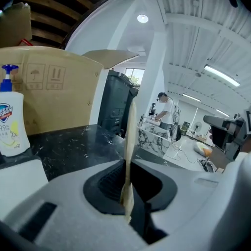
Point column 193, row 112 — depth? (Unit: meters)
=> 4.219 m
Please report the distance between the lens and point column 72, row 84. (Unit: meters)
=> 0.187 m
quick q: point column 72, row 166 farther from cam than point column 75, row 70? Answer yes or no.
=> no
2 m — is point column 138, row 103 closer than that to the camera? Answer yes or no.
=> yes
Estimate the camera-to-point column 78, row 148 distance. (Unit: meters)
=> 0.193 m
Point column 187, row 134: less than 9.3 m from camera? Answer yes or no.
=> yes
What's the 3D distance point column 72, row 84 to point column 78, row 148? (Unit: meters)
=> 0.204 m
